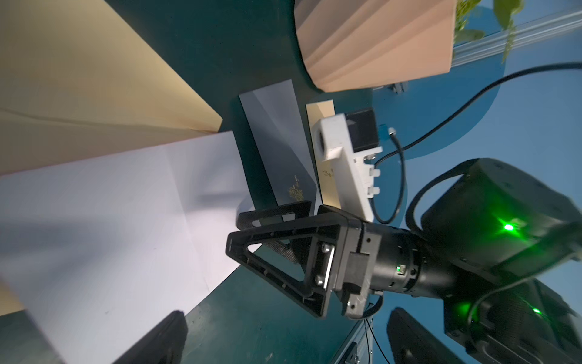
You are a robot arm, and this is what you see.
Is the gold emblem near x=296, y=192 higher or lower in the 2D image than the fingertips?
The gold emblem near x=296, y=192 is higher in the 2D image.
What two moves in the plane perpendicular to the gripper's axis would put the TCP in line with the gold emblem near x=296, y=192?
Go 11 millimeters to the right and 29 millimeters down.
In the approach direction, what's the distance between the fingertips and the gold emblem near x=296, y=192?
It's 170 millimeters.
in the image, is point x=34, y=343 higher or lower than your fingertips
In the image, point x=34, y=343 appears lower than the fingertips.
